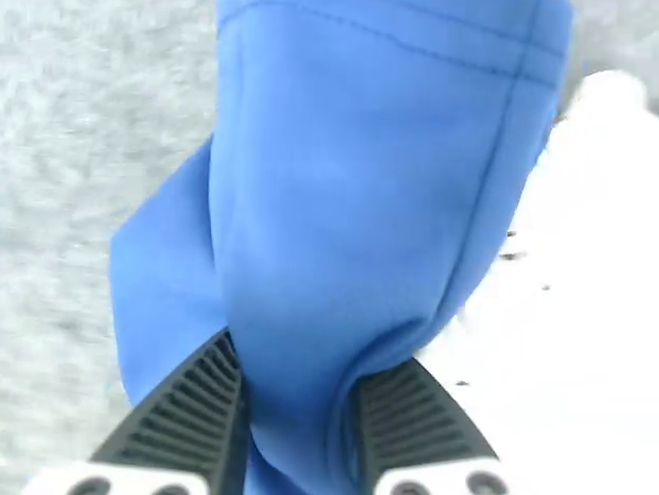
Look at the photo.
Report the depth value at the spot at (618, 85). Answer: 24.6 centimeters
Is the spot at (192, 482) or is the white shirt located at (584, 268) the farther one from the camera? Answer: the white shirt located at (584, 268)
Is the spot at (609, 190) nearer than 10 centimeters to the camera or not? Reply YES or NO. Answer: NO
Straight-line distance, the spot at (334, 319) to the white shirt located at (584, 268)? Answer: 18.7 centimeters
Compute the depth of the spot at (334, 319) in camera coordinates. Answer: 9.9 centimeters
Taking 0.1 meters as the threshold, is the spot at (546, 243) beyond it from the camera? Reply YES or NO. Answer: YES
